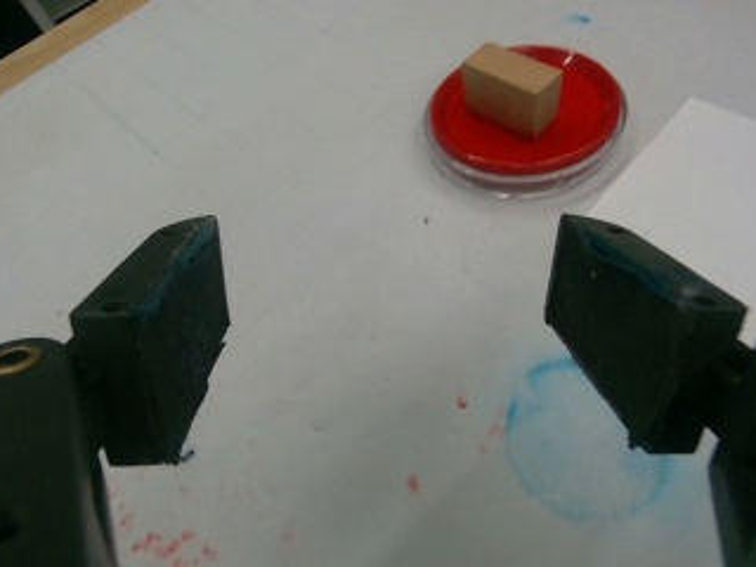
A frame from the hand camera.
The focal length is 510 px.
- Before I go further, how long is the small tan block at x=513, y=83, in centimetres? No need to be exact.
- The longest measurement of the small tan block at x=513, y=83 is around 4 centimetres.
